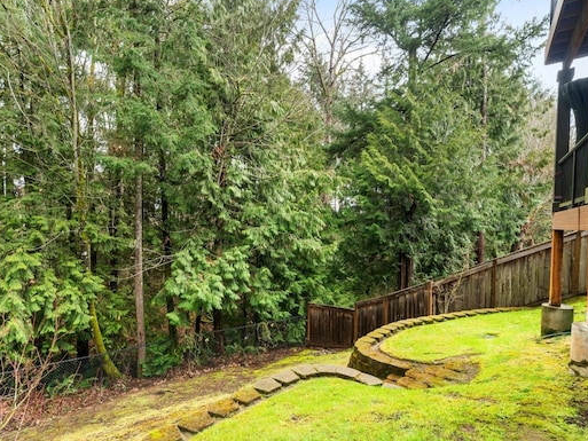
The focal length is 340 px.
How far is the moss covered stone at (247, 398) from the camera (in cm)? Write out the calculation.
Edge pixels: (236, 402), (256, 390)
True span ~ 26.8 cm
Span in the image = sqrt((256 - 236)**2 + (402 - 390)**2) = 23 px
Distance from the camera = focal length * true span / span in the image = 340 * 26.8 / 23 = 396.2 cm
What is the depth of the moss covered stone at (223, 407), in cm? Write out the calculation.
Edge pixels: (209, 413), (237, 403)
True span ~ 33.4 cm
Span in the image = sqrt((237 - 209)**2 + (413 - 403)**2) = 30 px
Distance from the camera = focal length * true span / span in the image = 340 * 33.4 / 30 = 378.5 cm
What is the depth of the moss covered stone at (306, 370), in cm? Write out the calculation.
Edge pixels: (295, 372), (316, 370)
True span ~ 29.6 cm
Span in the image = sqrt((316 - 295)**2 + (372 - 370)**2) = 21 px
Distance from the camera = focal length * true span / span in the image = 340 * 29.6 / 21 = 479.2 cm
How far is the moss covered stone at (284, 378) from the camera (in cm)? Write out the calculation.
Edge pixels: (272, 377), (300, 379)
True span ~ 36.6 cm
Span in the image = sqrt((300 - 272)**2 + (379 - 377)**2) = 28 px
Distance from the camera = focal length * true span / span in the image = 340 * 36.6 / 28 = 444.4 cm
